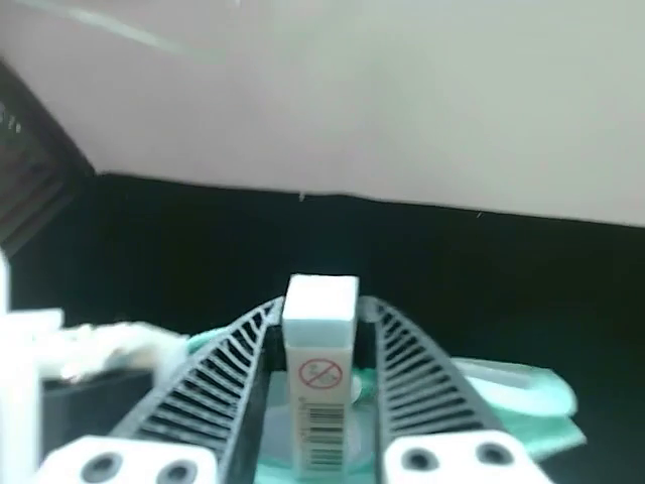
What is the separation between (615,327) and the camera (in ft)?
1.042

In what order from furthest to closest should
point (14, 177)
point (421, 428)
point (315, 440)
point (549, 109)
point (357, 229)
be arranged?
point (14, 177), point (357, 229), point (549, 109), point (315, 440), point (421, 428)

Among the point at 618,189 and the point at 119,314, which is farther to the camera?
the point at 119,314

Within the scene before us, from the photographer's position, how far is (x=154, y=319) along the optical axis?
18.64 inches

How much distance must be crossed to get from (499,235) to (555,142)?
0.089 m

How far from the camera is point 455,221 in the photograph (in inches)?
16.75

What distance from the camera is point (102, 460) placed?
0.075 metres

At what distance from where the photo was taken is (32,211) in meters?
0.636

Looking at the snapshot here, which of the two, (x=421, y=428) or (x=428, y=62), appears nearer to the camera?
(x=421, y=428)

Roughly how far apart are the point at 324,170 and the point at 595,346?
0.292 meters

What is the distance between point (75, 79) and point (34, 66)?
51 millimetres

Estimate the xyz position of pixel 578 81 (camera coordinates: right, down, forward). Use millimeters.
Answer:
(167, -110, 310)

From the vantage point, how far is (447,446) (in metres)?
0.077

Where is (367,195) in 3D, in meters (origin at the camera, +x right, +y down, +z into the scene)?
(0.036, -0.050, 0.482)

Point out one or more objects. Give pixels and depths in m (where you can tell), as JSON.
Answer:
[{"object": "white eraser", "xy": [319, 374], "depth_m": 0.122}, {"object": "pouch", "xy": [510, 395]}]

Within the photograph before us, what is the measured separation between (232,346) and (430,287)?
0.978 ft

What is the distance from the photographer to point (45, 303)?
1.762 feet

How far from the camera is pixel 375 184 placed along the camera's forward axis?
1.536ft
